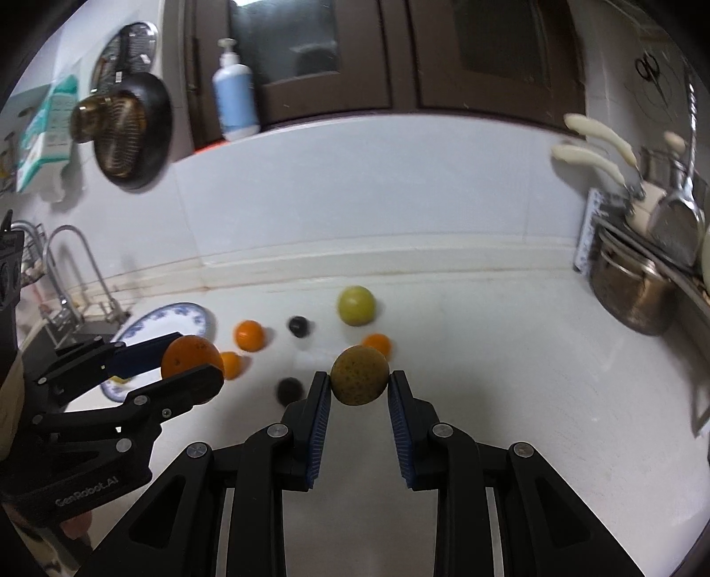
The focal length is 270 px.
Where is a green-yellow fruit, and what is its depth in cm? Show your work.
Position in the image: (360, 369)
Endpoints: (359, 345), (359, 405)
Size in the image = 405 - 345 = 60 px
Actual size: about 2.6 cm
Depth = focal length * actual size / size in the image = 270 * 2.6 / 60 = 11.7 cm
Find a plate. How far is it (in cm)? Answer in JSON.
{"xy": [178, 317], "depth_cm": 38.6}
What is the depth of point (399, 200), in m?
0.378
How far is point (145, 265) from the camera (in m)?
0.456
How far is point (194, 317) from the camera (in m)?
0.377
